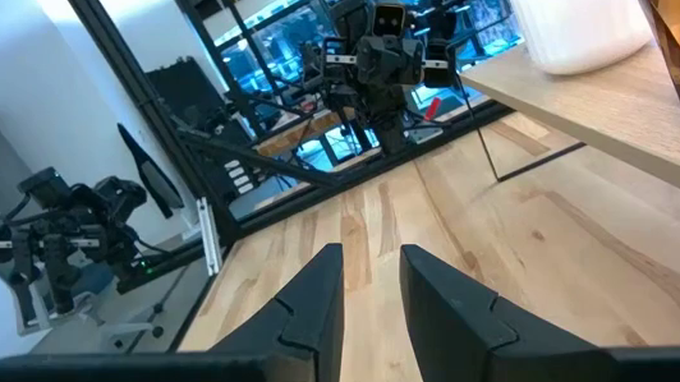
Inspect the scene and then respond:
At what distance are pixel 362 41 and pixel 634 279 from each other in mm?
408

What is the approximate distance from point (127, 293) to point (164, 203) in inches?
149.44

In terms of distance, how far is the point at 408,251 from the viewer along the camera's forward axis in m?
0.104

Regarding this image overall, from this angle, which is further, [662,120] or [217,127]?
[217,127]

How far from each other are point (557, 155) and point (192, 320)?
541 millimetres

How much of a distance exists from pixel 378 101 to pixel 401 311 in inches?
16.23

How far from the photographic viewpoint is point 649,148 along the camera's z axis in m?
0.171

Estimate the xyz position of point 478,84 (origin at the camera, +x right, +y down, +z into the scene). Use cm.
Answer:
(13.5, -10.3, 40.6)

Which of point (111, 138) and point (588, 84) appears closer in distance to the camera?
point (588, 84)

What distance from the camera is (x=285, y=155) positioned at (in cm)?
181.7

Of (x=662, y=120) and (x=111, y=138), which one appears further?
(x=111, y=138)

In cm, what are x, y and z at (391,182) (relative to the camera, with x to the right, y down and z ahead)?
(8.7, -1.5, 70.6)

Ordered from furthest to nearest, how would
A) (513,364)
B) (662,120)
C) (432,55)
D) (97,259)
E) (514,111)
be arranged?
(97,259) → (514,111) → (432,55) → (662,120) → (513,364)

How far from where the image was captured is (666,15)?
17.4cm

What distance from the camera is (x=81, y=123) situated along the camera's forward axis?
4007 mm

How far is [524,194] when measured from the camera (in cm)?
47.0

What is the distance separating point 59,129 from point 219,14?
1.992 metres

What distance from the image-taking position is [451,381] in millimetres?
75

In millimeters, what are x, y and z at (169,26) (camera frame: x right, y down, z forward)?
(-1761, -1701, 4292)

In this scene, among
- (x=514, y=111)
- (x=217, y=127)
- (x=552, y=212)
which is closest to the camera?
(x=552, y=212)

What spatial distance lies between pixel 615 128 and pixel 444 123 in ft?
1.923

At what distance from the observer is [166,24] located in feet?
14.079

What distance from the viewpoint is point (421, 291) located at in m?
0.090
